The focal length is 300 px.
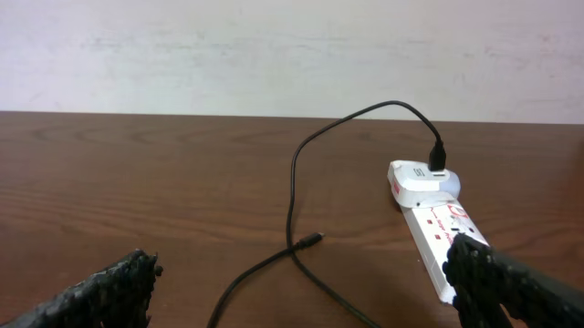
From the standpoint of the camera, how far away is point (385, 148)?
49.5 centimetres

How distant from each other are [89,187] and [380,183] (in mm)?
403

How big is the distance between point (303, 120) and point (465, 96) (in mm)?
315

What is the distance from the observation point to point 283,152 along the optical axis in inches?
19.08

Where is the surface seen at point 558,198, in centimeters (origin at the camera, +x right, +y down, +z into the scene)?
(35.0, 4.6, 38.1)

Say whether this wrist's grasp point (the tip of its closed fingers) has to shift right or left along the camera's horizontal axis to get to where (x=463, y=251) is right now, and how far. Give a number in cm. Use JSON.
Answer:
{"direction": "right", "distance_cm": 4.9}

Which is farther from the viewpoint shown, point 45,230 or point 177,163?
point 177,163

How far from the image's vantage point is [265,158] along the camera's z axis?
1.535 ft

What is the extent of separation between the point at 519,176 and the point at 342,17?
1.226ft

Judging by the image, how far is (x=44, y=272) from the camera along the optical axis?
0.29 metres

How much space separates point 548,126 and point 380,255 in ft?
1.68

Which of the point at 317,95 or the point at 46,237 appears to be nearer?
the point at 46,237

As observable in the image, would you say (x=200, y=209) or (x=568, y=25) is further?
(x=568, y=25)

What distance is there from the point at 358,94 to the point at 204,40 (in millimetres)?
306

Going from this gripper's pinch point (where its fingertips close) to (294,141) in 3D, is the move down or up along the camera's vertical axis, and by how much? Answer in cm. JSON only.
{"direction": "up", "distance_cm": 7.1}

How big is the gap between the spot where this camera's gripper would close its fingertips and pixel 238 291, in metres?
0.20

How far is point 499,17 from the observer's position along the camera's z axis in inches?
19.55

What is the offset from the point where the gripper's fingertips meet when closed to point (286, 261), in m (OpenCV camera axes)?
(-0.003, 0.065, 0.204)

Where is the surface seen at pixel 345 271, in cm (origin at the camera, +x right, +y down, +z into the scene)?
(5.5, 10.7, 28.8)

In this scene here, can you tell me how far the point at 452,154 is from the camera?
0.48 metres

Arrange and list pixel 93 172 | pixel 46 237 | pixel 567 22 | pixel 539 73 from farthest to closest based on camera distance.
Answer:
pixel 539 73 > pixel 567 22 > pixel 93 172 > pixel 46 237

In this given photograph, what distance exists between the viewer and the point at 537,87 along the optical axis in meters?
0.54

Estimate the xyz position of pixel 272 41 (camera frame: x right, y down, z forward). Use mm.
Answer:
(-31, -221, 538)

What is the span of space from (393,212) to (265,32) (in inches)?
14.99

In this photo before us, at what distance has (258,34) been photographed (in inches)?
20.98

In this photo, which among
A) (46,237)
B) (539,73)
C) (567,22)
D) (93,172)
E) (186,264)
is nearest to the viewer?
(186,264)

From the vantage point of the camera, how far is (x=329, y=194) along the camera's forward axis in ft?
1.28
